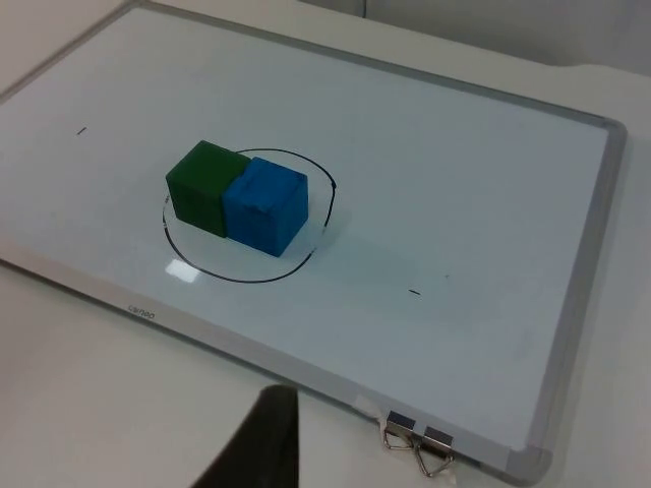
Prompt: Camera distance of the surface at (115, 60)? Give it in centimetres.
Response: 68 centimetres

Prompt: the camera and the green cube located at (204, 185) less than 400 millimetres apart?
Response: no

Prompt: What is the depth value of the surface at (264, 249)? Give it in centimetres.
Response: 50 centimetres

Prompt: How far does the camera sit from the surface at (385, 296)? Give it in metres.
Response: 0.48 metres

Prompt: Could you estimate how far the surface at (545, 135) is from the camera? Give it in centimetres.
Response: 60 centimetres

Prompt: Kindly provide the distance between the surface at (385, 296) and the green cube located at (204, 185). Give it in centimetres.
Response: 16 centimetres

